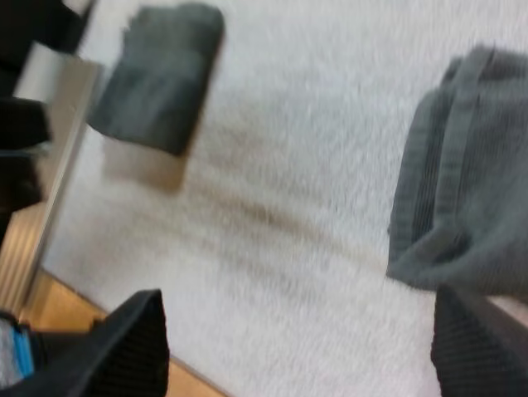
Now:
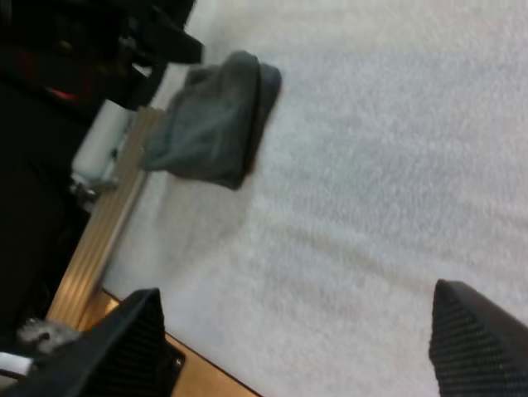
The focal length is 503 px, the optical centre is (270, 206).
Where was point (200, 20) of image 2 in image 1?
out of view
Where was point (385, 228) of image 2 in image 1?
[350, 203]
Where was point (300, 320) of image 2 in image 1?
[260, 307]
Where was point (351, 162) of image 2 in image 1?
[309, 124]
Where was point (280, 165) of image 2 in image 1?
[230, 128]
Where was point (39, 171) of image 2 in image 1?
out of view
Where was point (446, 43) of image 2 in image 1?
out of view
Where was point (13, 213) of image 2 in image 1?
out of view
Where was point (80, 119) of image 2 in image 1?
[13, 67]
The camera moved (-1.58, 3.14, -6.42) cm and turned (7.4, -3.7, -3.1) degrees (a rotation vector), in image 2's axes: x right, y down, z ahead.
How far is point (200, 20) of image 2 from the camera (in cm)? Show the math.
Same point in image 1: out of view, so can't triangulate
Estimated depth ~ 77.0 cm
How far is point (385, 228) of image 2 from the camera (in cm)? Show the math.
Same point in image 1: (350, 203)
Lens distortion: small
Corrected for the turn = (350, 203) rotated by (-7.4, 3.7, 3.1) degrees = (383, 274)
Parallax in y = 274 - 228 = 46 px
Pixels from centre = 274 - 206 = 68 px
Depth = (focal length * move down - pixels from centre * move ahead) / parallax = (503 * 3.14 - 68 * (-6.42)) / 46 = (1579.42 - (-436.56)) / 46 = 2015.98 / 46 = 43.8 cm
